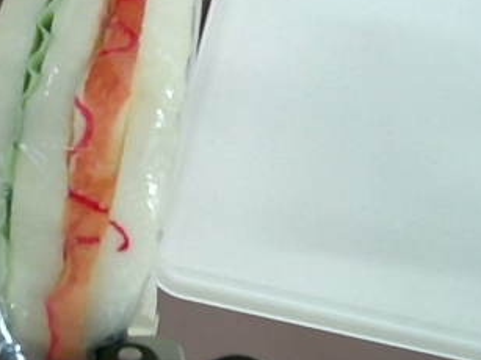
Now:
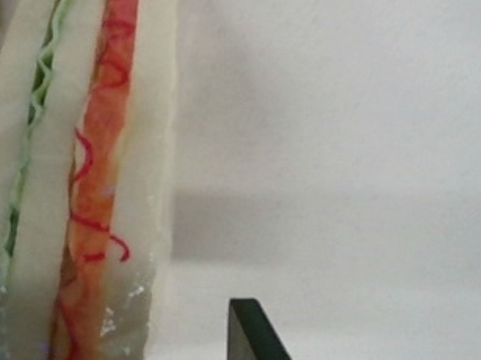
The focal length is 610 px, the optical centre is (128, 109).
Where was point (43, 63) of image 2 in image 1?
moved
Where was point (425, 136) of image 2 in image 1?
[425, 126]
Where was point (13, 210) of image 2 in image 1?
moved
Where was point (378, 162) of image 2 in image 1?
[399, 136]
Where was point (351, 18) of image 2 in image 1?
[402, 58]
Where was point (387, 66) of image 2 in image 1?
[414, 86]
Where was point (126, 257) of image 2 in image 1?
moved
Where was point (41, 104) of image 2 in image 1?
moved
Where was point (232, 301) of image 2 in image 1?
on the gripper
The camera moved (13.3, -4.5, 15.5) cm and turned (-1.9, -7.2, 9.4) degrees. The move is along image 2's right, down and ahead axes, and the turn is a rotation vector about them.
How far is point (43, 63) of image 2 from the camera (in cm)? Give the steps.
Same point in image 1: it moved, so can't triangulate
Depth ~ 16.6 cm
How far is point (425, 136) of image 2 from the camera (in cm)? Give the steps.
Same point in image 1: (425, 126)
Lens distortion: small
Corrected for the turn = (425, 126) rotated by (1.9, 7.2, -9.4) degrees = (524, 47)
Shift in x = 524 - 425 = 99 px
Pixels from centre = 524 - 128 = 396 px
Depth = (focal length * move right - pixels from centre * move ahead) / shift = (610 * 13.3 - 396 * 15.5) / 99 = (8113 - 6138) / 99 = 1975 / 99 = 19.9 cm
